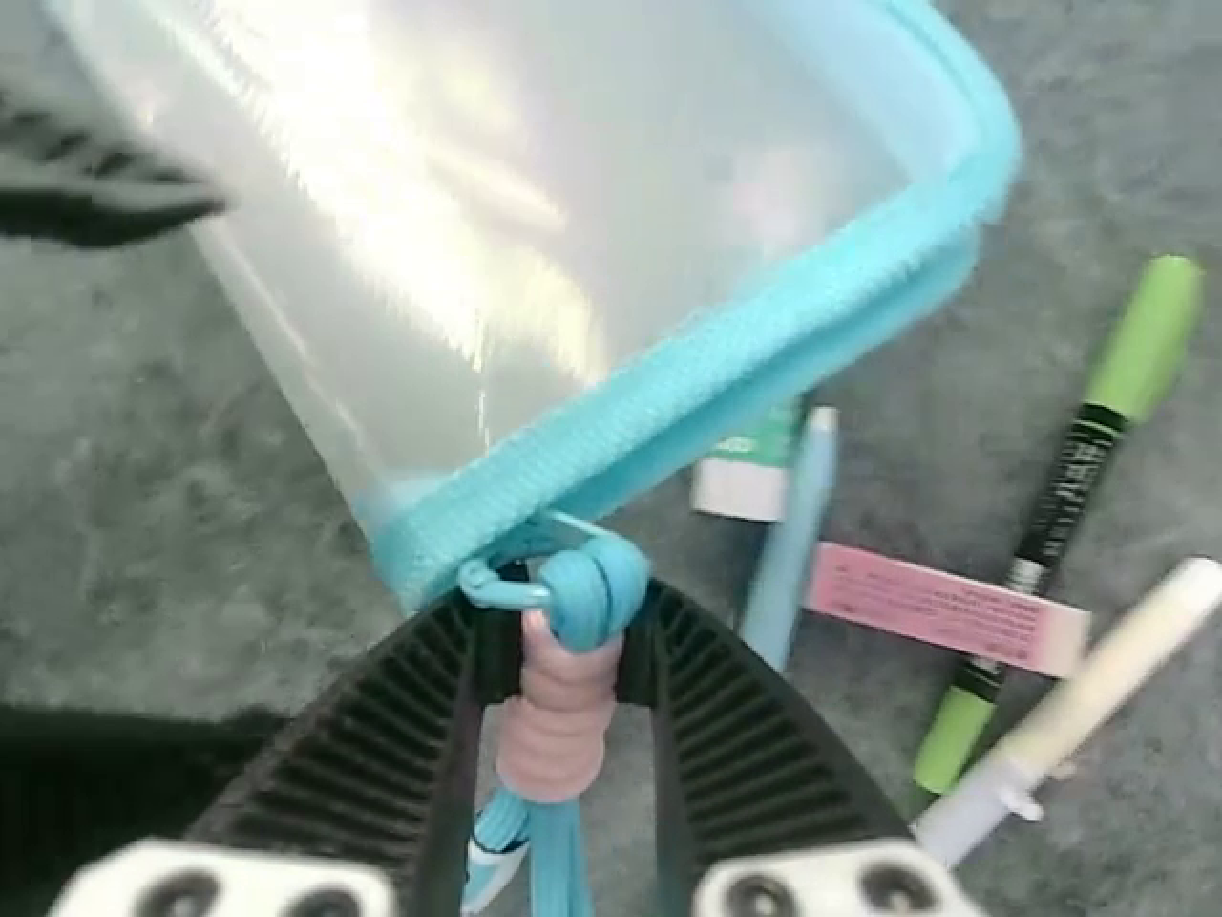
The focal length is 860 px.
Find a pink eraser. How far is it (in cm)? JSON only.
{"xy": [957, 612], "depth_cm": 19.1}
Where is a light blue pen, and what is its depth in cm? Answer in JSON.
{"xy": [778, 587], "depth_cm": 19.5}
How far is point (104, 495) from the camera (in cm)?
18.8
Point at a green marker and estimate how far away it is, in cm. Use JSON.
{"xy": [1135, 373], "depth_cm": 20.4}
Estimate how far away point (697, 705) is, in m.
0.10
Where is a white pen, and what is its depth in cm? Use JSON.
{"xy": [999, 788], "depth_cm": 20.0}
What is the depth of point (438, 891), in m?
0.09
